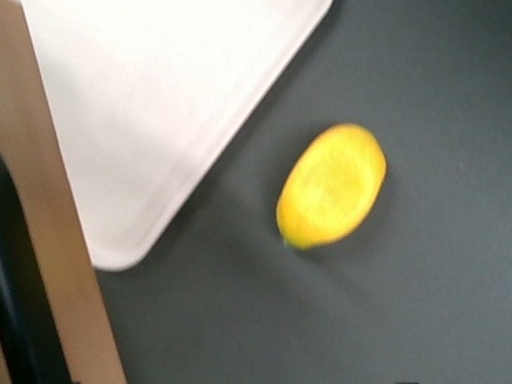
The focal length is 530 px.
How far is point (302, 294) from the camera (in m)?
0.375
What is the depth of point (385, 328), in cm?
37.0
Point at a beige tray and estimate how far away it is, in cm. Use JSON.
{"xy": [137, 32], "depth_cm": 36.4}
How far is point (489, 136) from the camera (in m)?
0.347
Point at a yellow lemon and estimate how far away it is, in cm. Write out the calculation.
Pixel: (331, 184)
Edge pixels: (293, 246), (369, 132)
Size in the image = √((369 − 293)² + (246 − 132)²) = 137 px
Real size ≈ 8.6 cm
Distance = focal length × real size ÷ size in the image = 530 × 8.6 ÷ 137 = 33.3 cm
